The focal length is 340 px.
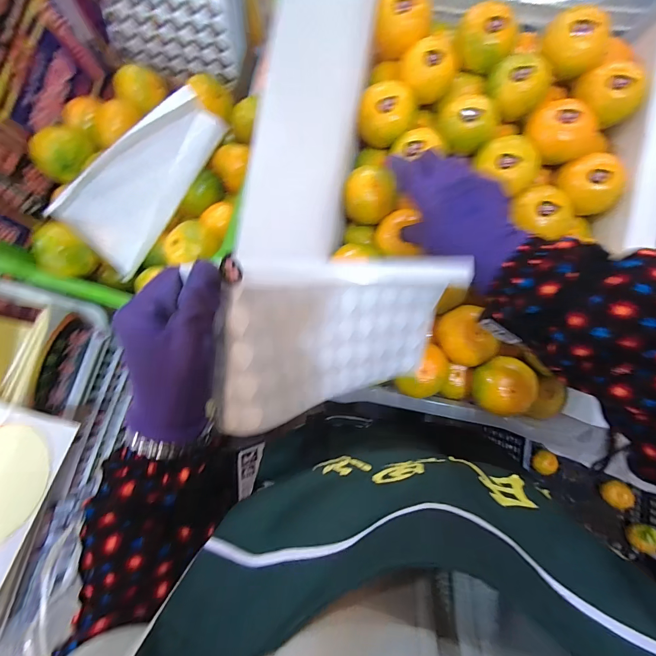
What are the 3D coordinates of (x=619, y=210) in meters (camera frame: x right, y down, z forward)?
(0.331, -0.134, 0.385)

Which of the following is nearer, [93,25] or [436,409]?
[436,409]

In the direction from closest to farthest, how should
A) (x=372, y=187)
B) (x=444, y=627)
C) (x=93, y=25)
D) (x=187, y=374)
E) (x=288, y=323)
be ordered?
(x=444, y=627) → (x=187, y=374) → (x=288, y=323) → (x=372, y=187) → (x=93, y=25)

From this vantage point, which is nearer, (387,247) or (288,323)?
(288,323)

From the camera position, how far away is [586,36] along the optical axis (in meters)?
0.370

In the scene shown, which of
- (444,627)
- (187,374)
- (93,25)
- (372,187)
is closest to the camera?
(444,627)

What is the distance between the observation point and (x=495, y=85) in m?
0.391

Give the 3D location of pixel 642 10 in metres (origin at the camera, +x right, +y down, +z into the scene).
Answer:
(0.364, -0.368, 0.392)

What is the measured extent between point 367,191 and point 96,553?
1.344 ft

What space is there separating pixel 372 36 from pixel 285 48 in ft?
0.541

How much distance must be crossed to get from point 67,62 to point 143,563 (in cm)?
60.3

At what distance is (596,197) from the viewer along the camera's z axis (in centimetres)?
37.5

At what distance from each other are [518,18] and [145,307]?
0.545 m

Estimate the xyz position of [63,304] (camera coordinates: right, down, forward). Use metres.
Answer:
(-0.375, -0.033, 0.481)

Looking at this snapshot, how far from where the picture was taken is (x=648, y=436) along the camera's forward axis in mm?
233

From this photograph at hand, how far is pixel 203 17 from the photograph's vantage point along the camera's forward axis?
1.486ft

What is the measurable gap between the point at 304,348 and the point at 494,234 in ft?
0.615

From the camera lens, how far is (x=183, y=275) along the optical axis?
0.239 meters

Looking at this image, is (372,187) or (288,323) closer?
(288,323)

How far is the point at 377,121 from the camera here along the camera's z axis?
1.317 ft

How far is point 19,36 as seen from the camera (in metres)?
0.402

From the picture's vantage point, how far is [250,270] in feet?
1.036

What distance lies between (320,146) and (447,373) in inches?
11.39
